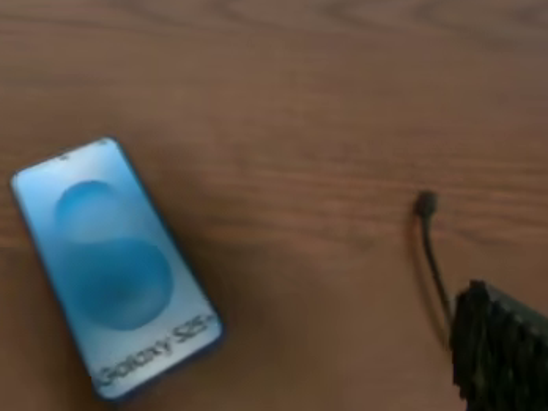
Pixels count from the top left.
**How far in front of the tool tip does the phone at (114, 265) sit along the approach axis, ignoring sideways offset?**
6.6 in.

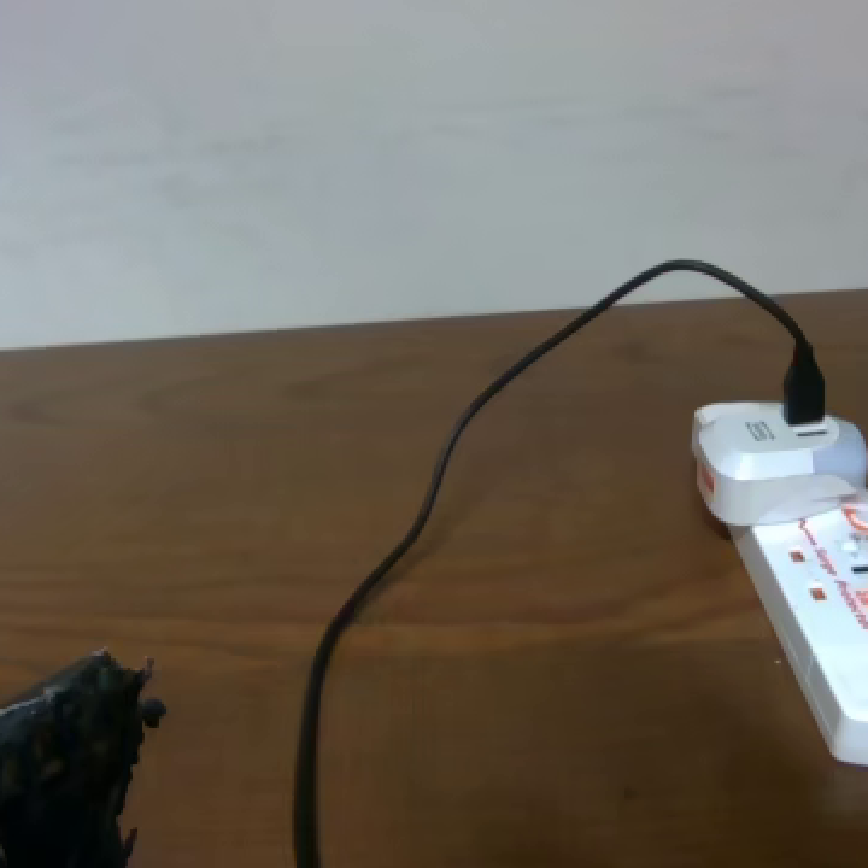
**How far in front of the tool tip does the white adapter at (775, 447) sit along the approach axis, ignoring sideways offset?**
8.9 in.

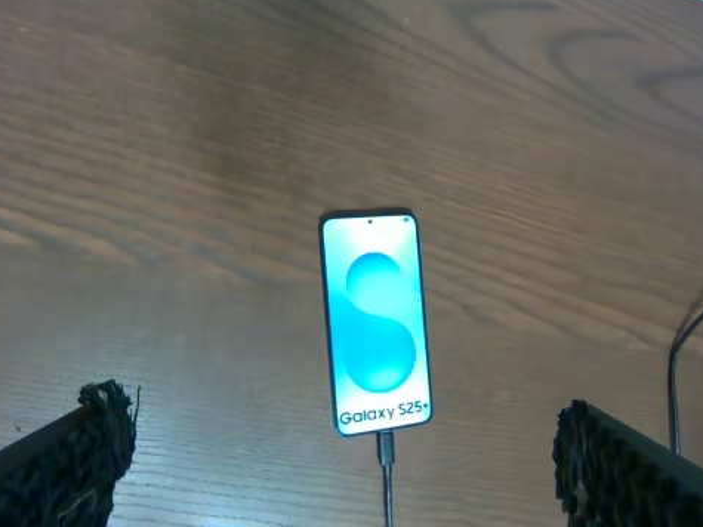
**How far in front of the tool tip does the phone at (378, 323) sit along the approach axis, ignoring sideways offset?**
8.9 in.

